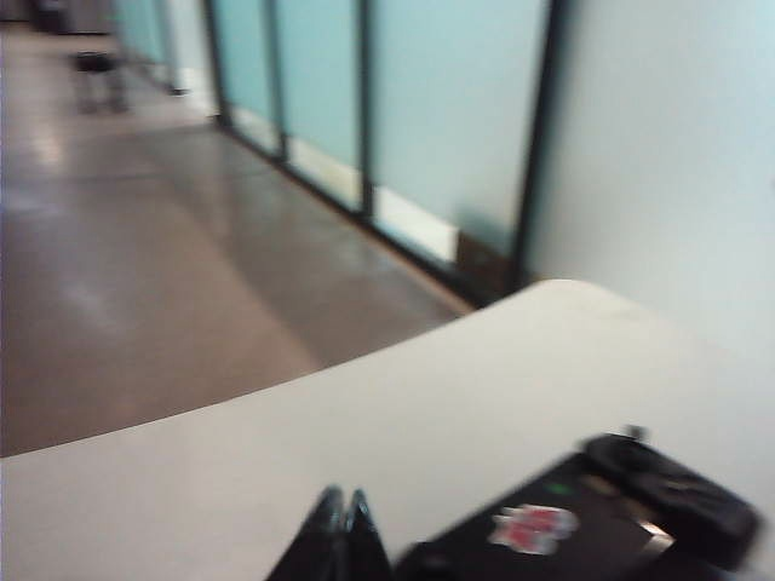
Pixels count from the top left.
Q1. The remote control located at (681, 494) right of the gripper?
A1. Yes

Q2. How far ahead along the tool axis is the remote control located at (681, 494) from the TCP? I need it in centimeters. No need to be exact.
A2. 17

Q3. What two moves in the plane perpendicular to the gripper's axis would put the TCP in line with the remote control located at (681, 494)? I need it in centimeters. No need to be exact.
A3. right by 18, then down by 19

